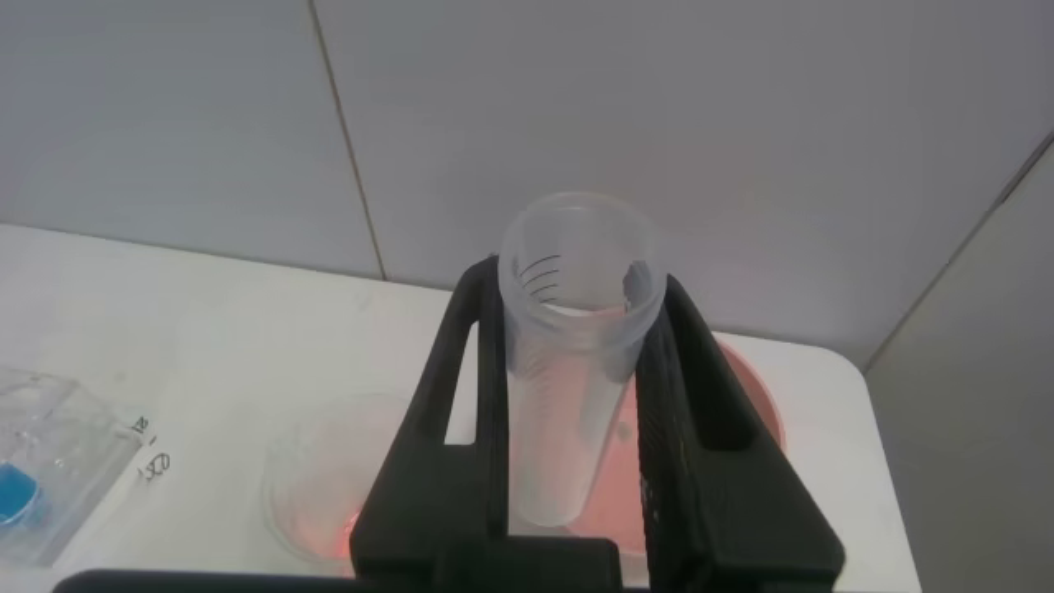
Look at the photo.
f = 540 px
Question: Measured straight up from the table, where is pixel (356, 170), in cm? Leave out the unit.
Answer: 10.9

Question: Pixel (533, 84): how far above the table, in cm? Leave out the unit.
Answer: 18.5

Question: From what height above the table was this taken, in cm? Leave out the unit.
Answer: 32.5

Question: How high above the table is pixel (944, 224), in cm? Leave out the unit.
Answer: 12.2

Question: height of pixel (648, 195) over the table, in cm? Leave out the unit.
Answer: 11.8

